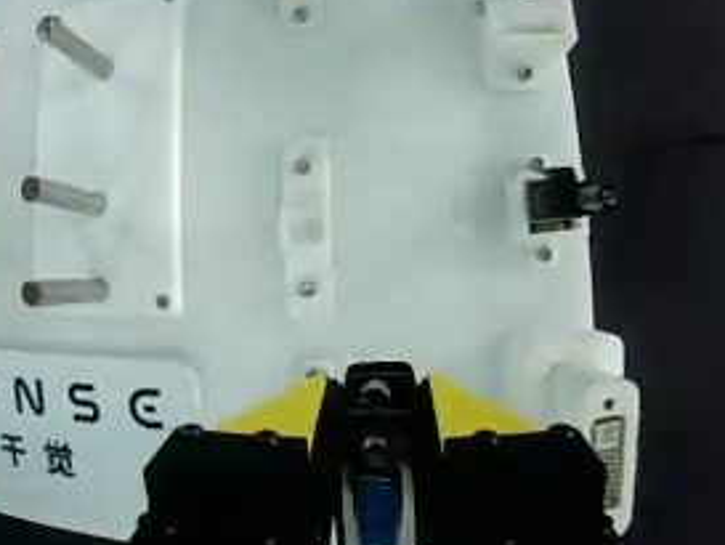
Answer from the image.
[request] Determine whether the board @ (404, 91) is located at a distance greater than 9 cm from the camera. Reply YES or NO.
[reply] YES
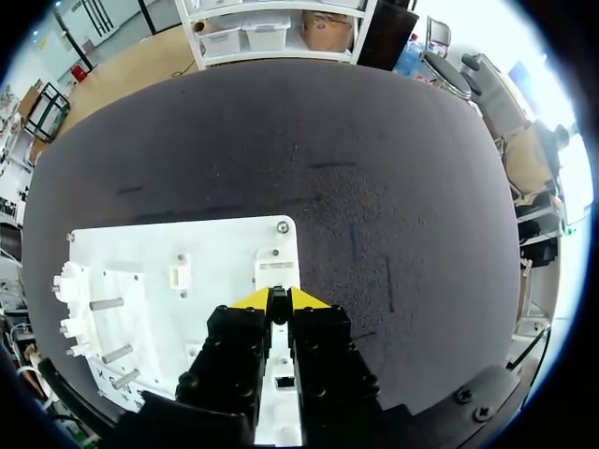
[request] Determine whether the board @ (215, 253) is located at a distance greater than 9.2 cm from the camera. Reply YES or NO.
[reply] YES
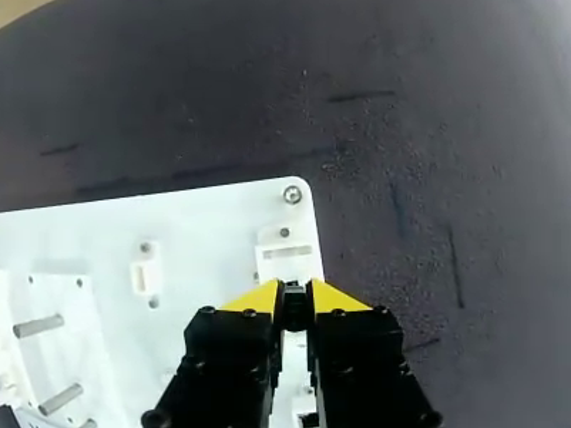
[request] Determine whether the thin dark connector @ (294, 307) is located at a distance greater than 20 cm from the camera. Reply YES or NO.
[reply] NO
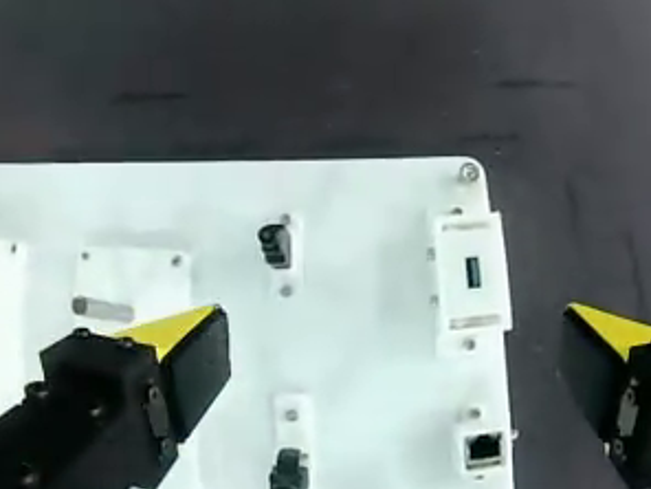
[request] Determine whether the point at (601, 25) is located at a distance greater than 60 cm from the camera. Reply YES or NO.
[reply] NO
